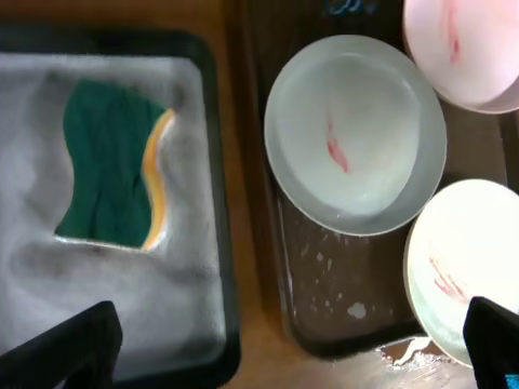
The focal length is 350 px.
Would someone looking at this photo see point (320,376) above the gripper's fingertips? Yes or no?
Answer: no
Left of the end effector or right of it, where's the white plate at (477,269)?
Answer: right
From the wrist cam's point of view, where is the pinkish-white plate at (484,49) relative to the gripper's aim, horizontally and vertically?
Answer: right: 217 millimeters, up: 47 millimeters
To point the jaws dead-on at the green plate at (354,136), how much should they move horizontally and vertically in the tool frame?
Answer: right: 57 millimeters, down: 27 millimeters
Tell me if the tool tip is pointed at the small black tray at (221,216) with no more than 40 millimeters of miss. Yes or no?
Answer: no
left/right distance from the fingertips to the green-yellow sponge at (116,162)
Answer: left: 131 millimeters
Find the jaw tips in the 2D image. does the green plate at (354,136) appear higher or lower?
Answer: higher
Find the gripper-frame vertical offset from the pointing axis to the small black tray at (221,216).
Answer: down: 76 millimeters
